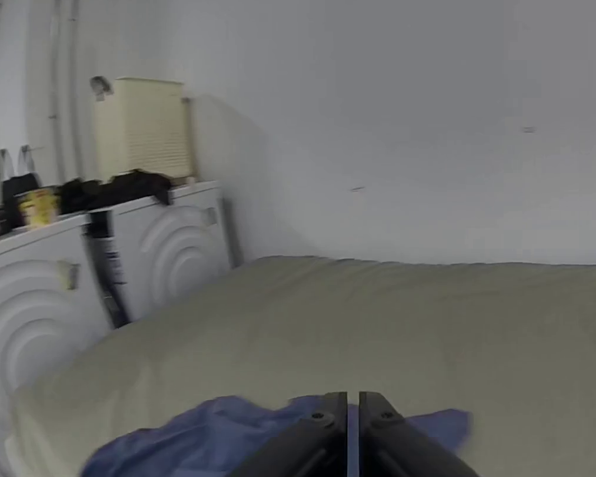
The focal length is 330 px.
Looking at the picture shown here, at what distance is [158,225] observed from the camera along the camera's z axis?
1127 millimetres

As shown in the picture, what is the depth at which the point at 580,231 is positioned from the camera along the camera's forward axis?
2.925ft

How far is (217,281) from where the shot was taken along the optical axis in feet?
3.876

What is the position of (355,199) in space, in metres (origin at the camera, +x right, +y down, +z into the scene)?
(0.221, -0.154, 1.289)

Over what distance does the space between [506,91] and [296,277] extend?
97.3cm

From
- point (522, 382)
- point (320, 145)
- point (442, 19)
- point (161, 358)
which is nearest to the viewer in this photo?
point (522, 382)

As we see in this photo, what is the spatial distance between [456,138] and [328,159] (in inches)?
19.63

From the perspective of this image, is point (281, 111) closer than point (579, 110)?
No

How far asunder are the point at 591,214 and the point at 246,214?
1.439m

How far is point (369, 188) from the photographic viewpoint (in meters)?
1.251

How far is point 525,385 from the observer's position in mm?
436

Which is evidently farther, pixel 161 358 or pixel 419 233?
pixel 419 233

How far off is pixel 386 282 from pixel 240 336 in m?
0.468

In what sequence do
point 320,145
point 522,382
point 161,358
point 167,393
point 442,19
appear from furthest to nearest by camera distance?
point 320,145 > point 442,19 > point 161,358 > point 167,393 > point 522,382

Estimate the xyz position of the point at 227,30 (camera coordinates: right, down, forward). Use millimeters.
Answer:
(-360, -964, 1372)

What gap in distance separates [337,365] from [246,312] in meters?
0.369

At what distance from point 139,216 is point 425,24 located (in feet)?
3.914

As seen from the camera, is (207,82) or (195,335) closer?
(195,335)

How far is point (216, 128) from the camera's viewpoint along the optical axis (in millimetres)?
1528

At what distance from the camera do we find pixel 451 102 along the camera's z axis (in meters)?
1.025

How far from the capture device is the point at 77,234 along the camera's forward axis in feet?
2.794

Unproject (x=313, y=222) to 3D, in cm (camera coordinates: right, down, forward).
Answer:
(6.5, -6.8, 140.0)

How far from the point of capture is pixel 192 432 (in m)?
0.469
